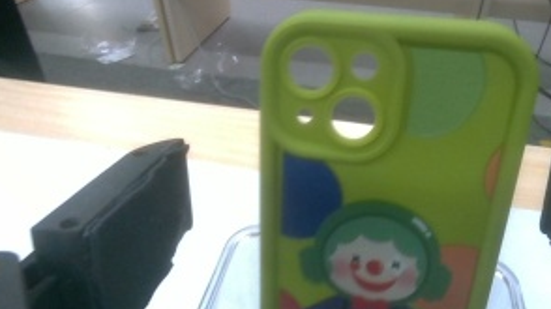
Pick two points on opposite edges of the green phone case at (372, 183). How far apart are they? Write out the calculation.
True size ≈ 7.5 cm
Endpoints: (260, 181), (513, 186)
Size in pixels = √((513 − 260)² + (186 − 181)²) = 253 px
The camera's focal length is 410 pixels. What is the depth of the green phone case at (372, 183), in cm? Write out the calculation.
Distance from the camera = focal length × true size ÷ size in pixels = 410 × 7.5 ÷ 253 = 12.2 cm
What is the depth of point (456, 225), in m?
0.124
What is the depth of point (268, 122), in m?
0.118
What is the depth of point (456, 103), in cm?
11.2
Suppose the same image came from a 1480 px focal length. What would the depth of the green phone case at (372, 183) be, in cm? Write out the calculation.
Distance from the camera = focal length × true size ÷ size in pixels = 1480 × 7.5 ÷ 253 = 43.9 cm
